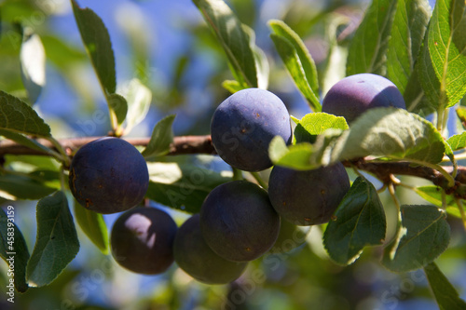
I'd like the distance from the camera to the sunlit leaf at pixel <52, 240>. 23.5cm.
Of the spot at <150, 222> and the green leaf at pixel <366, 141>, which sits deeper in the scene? The spot at <150, 222>.
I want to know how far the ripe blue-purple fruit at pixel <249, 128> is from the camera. 22.2cm.
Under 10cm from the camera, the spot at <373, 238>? Nope.
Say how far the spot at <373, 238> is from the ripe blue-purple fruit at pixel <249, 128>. 4.8cm.
